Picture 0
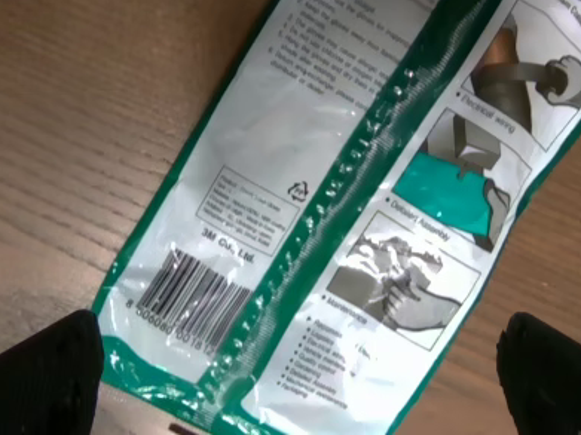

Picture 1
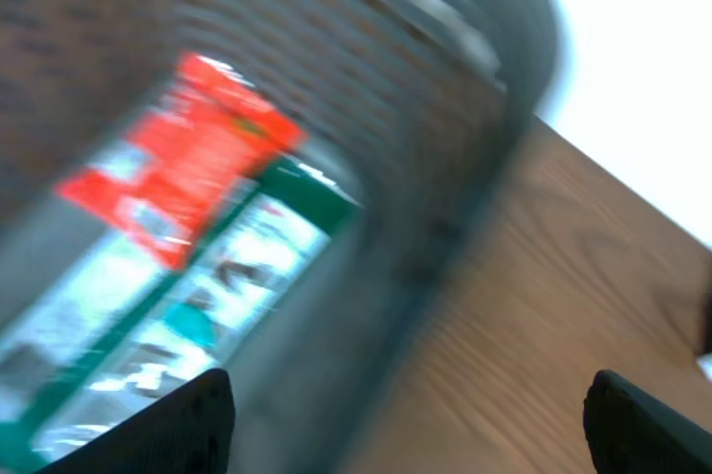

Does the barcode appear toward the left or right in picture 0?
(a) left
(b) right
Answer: (a) left
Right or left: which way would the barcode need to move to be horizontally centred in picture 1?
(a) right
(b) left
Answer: (a) right
